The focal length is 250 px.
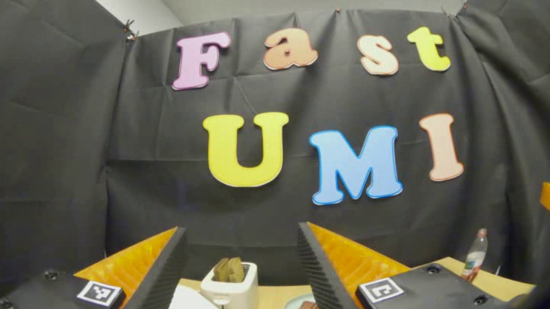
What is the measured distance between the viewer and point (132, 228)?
3.075 ft

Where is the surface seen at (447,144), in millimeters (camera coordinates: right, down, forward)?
(684, -12, 790)

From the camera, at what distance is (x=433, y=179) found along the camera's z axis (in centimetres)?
78.8

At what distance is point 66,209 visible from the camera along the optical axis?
29.18 inches

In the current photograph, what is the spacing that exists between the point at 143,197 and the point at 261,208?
20.83 inches

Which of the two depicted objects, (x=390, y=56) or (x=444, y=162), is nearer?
(x=444, y=162)

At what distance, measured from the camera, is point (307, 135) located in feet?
3.13

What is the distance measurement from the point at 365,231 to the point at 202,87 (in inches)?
39.41

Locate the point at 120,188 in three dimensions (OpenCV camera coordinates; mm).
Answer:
(-714, 208, 984)

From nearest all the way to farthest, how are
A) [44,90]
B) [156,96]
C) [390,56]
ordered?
[44,90], [390,56], [156,96]

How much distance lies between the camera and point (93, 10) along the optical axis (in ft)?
2.74

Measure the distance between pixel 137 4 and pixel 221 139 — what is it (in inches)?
89.14

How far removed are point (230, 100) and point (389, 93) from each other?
689mm

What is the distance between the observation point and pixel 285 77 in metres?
1.02

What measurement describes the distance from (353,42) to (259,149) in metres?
0.71

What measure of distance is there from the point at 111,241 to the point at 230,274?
712mm

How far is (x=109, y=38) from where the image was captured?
101.5 centimetres

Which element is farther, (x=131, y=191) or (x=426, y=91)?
(x=131, y=191)

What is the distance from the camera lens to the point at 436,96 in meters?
0.83

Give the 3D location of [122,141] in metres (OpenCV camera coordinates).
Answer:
(-0.751, -0.052, 1.043)

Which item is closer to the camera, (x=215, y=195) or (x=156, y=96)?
(x=215, y=195)

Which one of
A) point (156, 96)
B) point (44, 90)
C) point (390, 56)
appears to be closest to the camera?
point (44, 90)

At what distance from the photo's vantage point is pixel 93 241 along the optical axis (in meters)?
0.86
